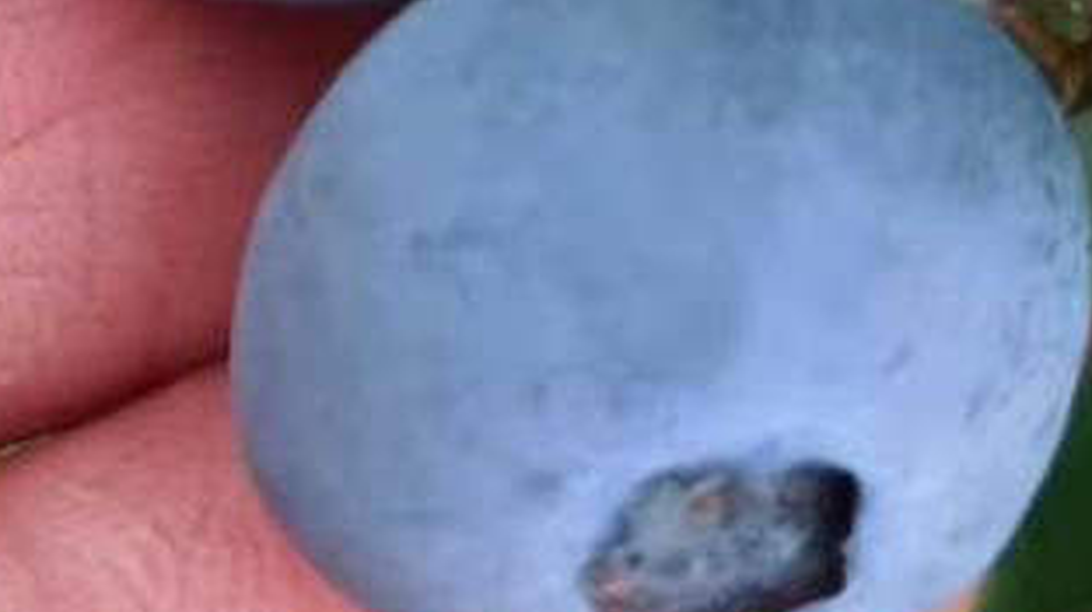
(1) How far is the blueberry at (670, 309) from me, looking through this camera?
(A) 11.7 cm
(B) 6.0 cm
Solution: A
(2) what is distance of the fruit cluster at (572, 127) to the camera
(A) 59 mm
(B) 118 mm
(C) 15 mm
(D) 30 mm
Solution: B
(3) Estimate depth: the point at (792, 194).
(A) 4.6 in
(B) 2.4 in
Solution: A
